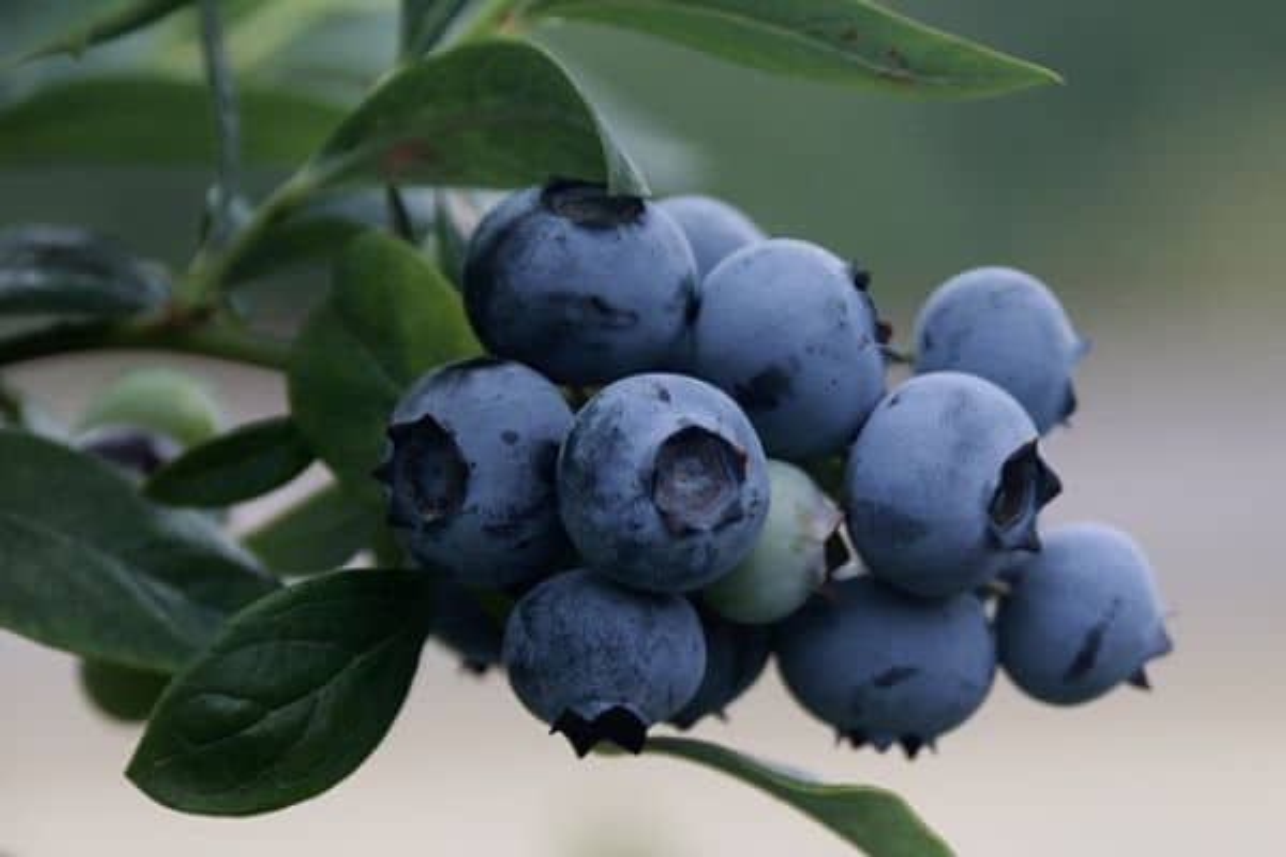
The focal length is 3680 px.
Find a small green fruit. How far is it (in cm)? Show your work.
Position in the image: (781, 553)
Opposite edges: (744, 622), (815, 483)
Apparent size = √((815 - 744)² + (622 - 483)²) = 156 px
Physical size ≈ 1.0 cm
Depth = focal length × physical size / apparent size = 3680 × 1.0 / 156 = 23.6 cm
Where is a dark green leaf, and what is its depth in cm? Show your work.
Position in the image: (474, 127)
Opposite edges: (333, 136), (599, 123)
Apparent size = √((599 - 333)² + (136 - 123)²) = 266 px
Physical size ≈ 1.9 cm
Depth = focal length × physical size / apparent size = 3680 × 1.9 / 266 = 26.3 cm
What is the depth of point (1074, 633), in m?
0.266
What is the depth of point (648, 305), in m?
0.243
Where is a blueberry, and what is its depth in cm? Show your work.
Position in the image: (479, 472)
Opposite edges: (470, 361), (485, 585)
Apparent size = √((485 - 470)² + (585 - 361)²) = 225 px
Physical size ≈ 1.5 cm
Depth = focal length × physical size / apparent size = 3680 × 1.5 / 225 = 24.5 cm
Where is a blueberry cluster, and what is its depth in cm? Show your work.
Position in the image: (731, 485)
Opposite edges: (410, 395), (1156, 594)
Apparent size = √((1156 - 410)² + (594 - 395)²) = 772 px
Physical size ≈ 5.2 cm
Depth = focal length × physical size / apparent size = 3680 × 5.2 / 772 = 24.8 cm
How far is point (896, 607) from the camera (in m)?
0.256
